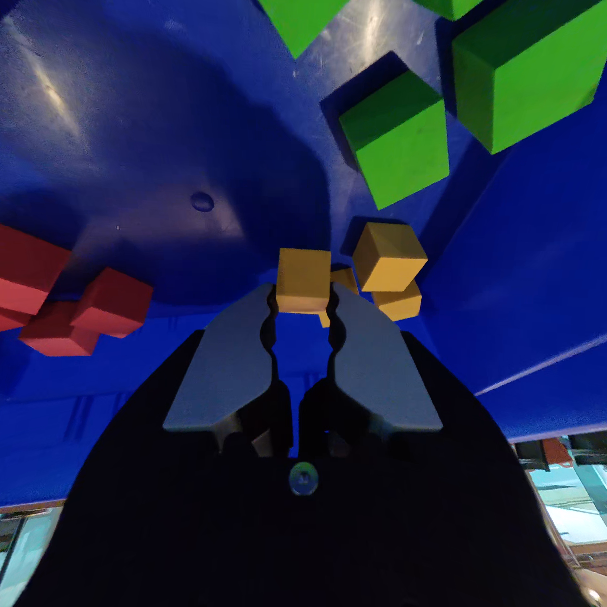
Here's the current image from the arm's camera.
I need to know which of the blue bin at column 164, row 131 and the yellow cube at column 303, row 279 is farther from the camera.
The yellow cube.
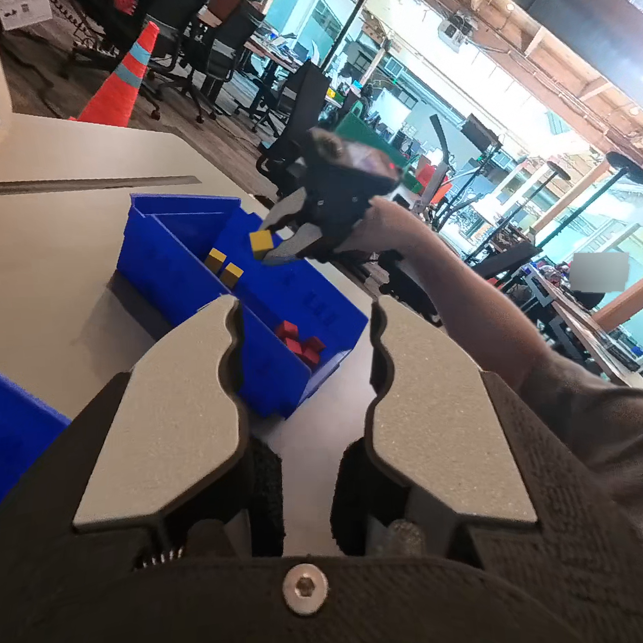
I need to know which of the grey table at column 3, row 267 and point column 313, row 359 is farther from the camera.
Point column 313, row 359.
